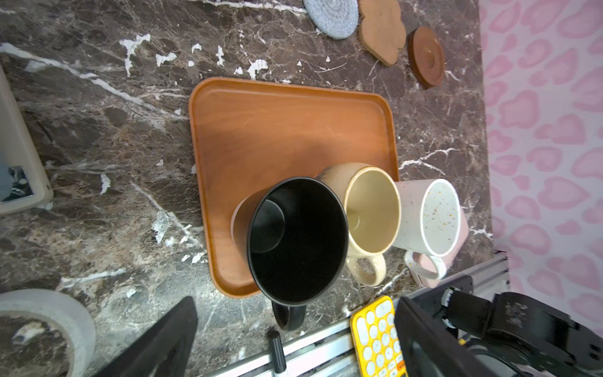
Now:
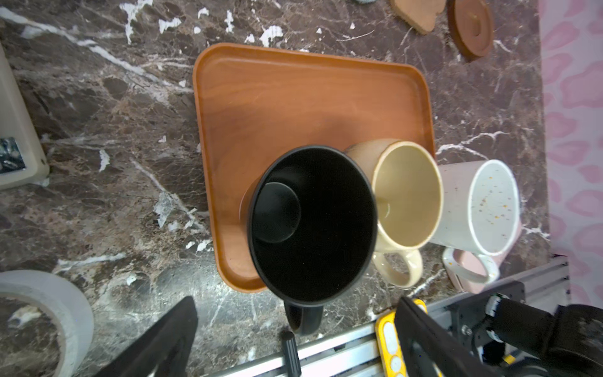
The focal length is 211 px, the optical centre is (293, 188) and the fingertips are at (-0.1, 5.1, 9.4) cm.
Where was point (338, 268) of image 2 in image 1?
[317, 273]
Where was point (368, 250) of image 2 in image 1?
[342, 257]
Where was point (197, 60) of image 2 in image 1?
[193, 92]
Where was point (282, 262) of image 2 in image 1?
[270, 269]
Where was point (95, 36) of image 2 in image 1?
[96, 70]
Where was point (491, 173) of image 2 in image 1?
[440, 189]
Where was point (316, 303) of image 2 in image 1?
[301, 303]
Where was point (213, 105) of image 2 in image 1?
[206, 131]
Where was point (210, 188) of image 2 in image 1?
[205, 205]
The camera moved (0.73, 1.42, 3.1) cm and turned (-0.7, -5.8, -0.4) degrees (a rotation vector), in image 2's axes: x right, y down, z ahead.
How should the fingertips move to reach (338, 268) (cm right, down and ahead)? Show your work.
In image 1: (317, 273)
Lens distortion: small
Corrected for the turn = (317, 273) rotated by (0.7, 5.8, 0.4) degrees = (338, 272)
Shift in y = 272 - 268 = 4 px, too small to triangulate
Estimated depth ≈ 14.9 cm
Right of the camera ≈ 3.2 cm
Down from the camera ≈ 5.3 cm
From the fingertips = (right, down, depth) - fingertips = (3.2, 5.3, 14.9) - (-0.1, 5.1, 9.4) = (3.3, 0.2, 5.5) cm
Between the fingers? no
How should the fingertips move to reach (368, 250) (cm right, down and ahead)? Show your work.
In image 1: (342, 257)
Lens distortion: small
Corrected for the turn = (342, 257) rotated by (0.7, 5.8, 0.4) degrees = (364, 257)
Shift in y = 257 - 250 = 7 px, too small to triangulate
Estimated depth ≈ 14.0 cm
Right of the camera ≈ 5.0 cm
Down from the camera ≈ 3.9 cm
From the fingertips = (right, down, depth) - fingertips = (5.0, 3.9, 14.0) - (-0.1, 5.1, 9.4) = (5.1, -1.2, 4.6) cm
Between the fingers? no
